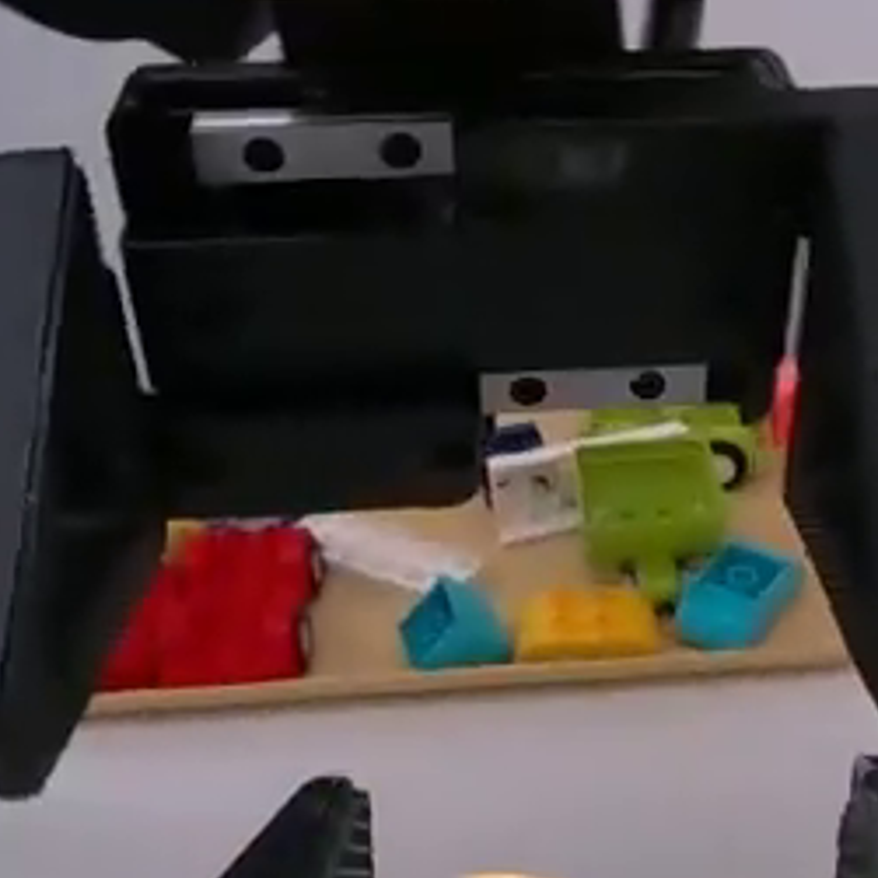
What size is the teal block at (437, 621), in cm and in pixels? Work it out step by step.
Real size: about 4.2 cm
Opposite edges: (401, 625), (502, 615)
Size in pixels = sqrt((502 - 401)^2 + (625 - 615)^2) = 101 px
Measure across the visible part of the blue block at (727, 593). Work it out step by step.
Real size: about 3.9 cm
Opposite edges: (698, 570), (770, 626)
Size in pixels = sqrt((770 - 698)^2 + (626 - 570)^2) = 91 px
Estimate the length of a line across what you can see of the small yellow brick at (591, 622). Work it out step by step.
Real size: about 6.0 cm
Opposite edges: (514, 625), (658, 620)
Size in pixels = sqrt((658 - 514)^2 + (625 - 620)^2) = 144 px
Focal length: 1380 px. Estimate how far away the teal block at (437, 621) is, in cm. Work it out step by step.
Distance from the camera = focal length * real size / size in pixels = 1380 * 4.2 / 101 = 57.4 cm
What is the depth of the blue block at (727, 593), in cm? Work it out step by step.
Distance from the camera = focal length * real size / size in pixels = 1380 * 3.9 / 91 = 59.1 cm
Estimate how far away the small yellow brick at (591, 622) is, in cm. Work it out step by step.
Distance from the camera = focal length * real size / size in pixels = 1380 * 6.0 / 144 = 57.5 cm
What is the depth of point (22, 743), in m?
0.140
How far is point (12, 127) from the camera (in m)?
0.868
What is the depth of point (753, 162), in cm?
19.3
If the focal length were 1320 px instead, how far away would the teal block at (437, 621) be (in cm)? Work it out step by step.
Distance from the camera = focal length * real size / size in pixels = 1320 * 4.2 / 101 = 54.9 cm
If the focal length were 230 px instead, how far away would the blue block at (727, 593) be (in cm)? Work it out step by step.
Distance from the camera = focal length * real size / size in pixels = 230 * 3.9 / 91 = 9.9 cm
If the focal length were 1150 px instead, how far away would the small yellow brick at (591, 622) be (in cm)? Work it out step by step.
Distance from the camera = focal length * real size / size in pixels = 1150 * 6.0 / 144 = 47.9 cm
